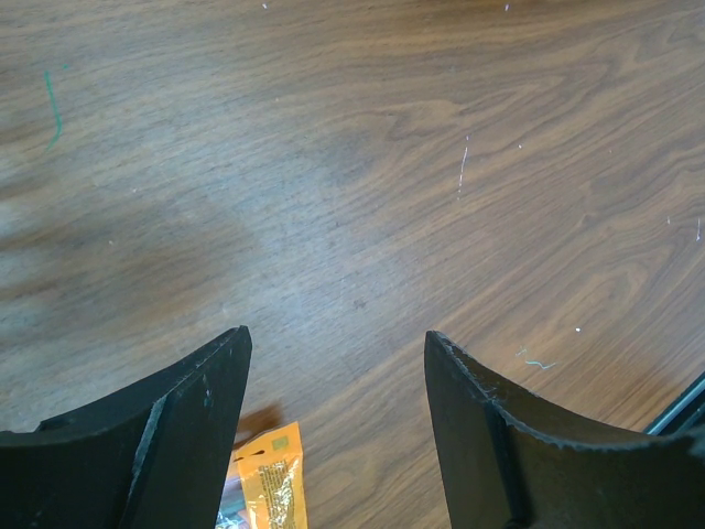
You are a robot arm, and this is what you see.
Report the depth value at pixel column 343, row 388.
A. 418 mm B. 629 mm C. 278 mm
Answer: C. 278 mm
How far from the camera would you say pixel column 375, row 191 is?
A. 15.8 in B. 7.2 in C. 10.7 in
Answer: C. 10.7 in
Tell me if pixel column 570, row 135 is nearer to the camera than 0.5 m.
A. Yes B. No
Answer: A. Yes
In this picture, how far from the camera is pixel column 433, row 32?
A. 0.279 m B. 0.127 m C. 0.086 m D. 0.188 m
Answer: A. 0.279 m
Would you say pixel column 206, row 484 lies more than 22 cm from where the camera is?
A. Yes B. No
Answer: B. No
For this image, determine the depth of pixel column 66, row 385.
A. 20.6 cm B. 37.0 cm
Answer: A. 20.6 cm
